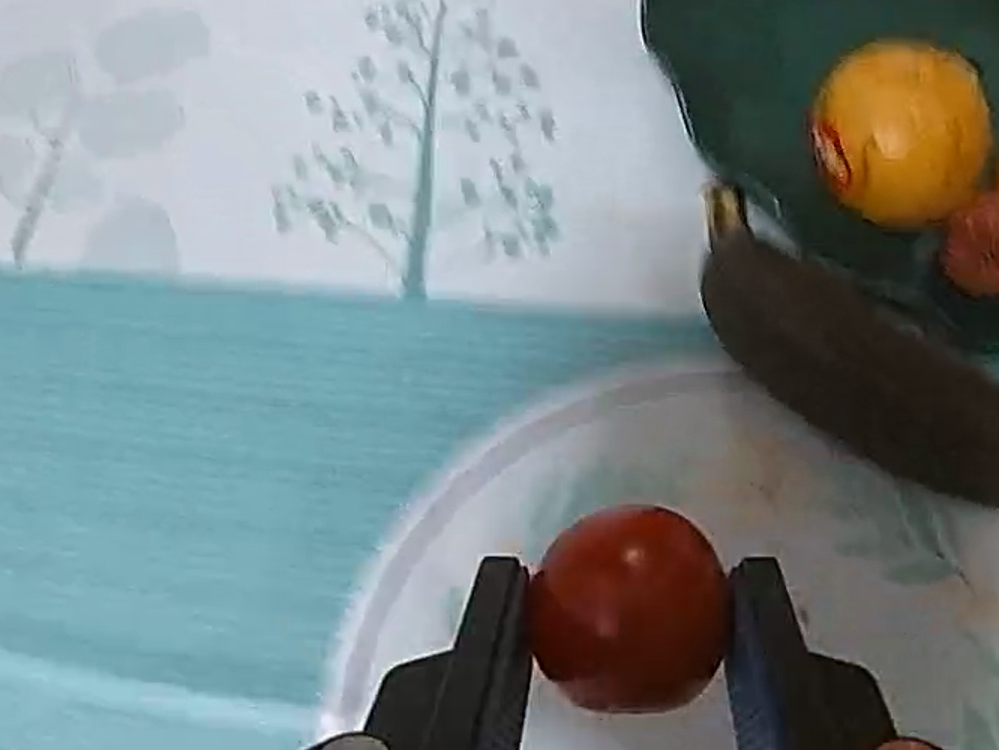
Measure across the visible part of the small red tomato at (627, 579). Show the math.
Actual size ≈ 2.7 cm
Edge pixels: (627, 506), (627, 711)
Size in the image = 711 - 506 = 205 px
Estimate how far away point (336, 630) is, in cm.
20.8
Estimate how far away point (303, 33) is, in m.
0.285
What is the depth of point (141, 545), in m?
0.210
